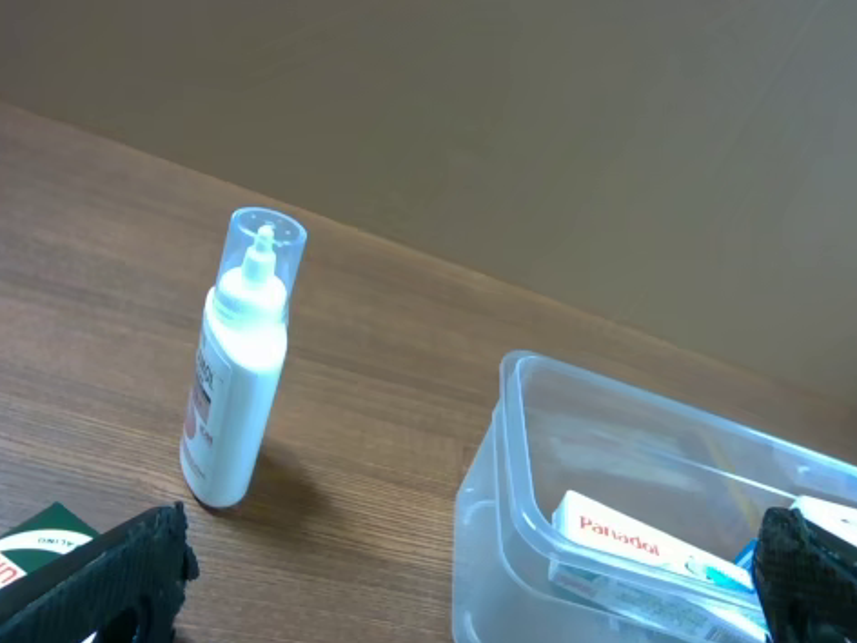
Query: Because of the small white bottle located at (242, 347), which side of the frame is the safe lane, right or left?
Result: right
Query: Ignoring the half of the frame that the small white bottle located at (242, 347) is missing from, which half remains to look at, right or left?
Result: left
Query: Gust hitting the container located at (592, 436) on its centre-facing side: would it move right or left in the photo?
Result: right
